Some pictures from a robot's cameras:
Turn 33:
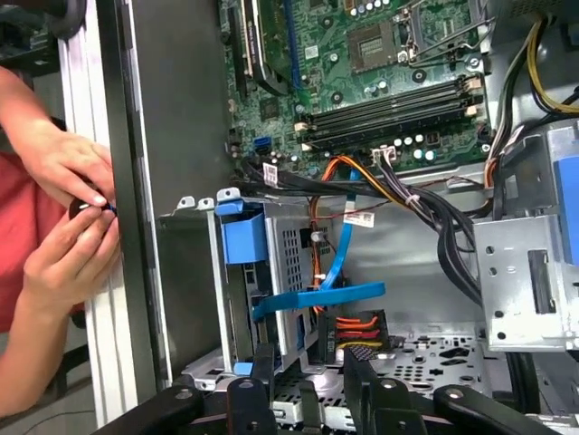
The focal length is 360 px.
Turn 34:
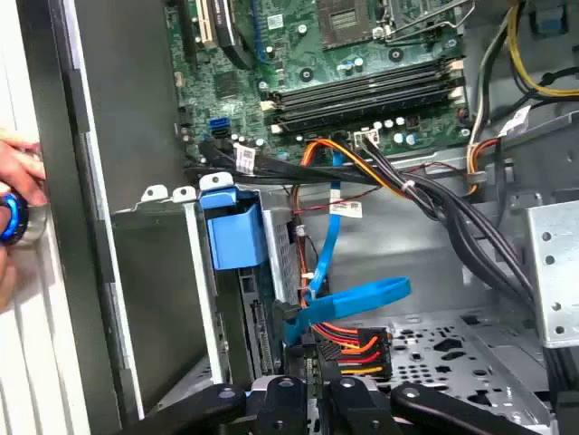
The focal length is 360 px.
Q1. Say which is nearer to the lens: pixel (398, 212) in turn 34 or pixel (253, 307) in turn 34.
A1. Between pixel (398, 212) in turn 34 and pixel (253, 307) in turn 34, the lens is nearest to pixel (253, 307) in turn 34.

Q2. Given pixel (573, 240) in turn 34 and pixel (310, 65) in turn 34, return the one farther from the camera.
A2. Seen from the camera, of pixel (573, 240) in turn 34 and pixel (310, 65) in turn 34 the further one is pixel (310, 65) in turn 34.

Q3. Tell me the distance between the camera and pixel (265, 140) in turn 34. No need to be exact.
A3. The camera sees pixel (265, 140) in turn 34 at a depth of 32 centimeters.

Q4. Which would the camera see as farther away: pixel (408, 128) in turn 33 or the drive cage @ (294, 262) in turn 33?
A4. Ranking pixel (408, 128) in turn 33 and the drive cage @ (294, 262) in turn 33 by depth, the farther comes out as pixel (408, 128) in turn 33.

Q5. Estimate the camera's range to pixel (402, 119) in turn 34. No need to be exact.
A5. The camera's distance to pixel (402, 119) in turn 34 comes out to 29 centimeters.

